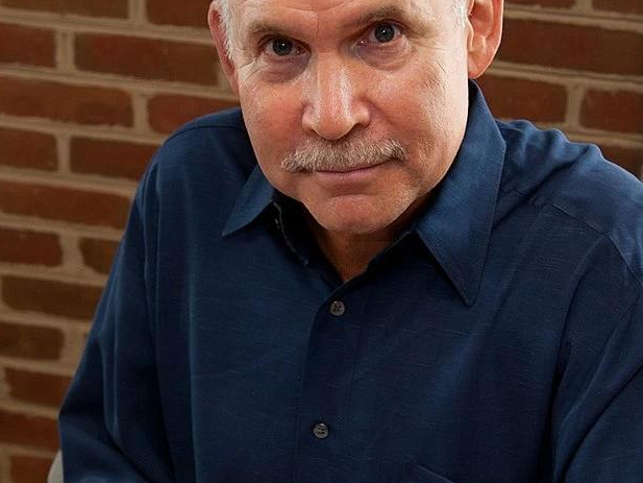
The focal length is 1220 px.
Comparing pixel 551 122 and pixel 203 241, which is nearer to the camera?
pixel 203 241

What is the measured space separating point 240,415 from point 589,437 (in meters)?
0.38

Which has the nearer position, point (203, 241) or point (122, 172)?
point (203, 241)

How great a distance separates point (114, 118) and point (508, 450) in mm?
1036

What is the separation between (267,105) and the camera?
1.20 metres

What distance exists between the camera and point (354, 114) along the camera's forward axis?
3.80 ft

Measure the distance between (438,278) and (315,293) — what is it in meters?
0.14

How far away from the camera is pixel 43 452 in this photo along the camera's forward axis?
223 centimetres

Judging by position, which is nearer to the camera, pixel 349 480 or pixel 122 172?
pixel 349 480

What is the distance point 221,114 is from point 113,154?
588 millimetres

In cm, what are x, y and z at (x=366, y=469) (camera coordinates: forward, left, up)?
(125, -5, -24)

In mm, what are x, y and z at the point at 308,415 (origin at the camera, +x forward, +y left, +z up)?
(1269, 13, -182)

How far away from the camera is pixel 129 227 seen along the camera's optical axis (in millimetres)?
1450

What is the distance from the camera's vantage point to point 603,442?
113 centimetres

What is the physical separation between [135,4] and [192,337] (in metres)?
0.79

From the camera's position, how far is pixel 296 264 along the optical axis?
131 cm

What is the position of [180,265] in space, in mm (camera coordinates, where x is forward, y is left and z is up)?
(1398, 162, -28)

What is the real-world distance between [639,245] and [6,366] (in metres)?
1.36

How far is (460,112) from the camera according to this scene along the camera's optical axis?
1239mm

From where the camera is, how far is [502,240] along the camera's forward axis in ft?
4.05

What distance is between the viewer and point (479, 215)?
1230mm
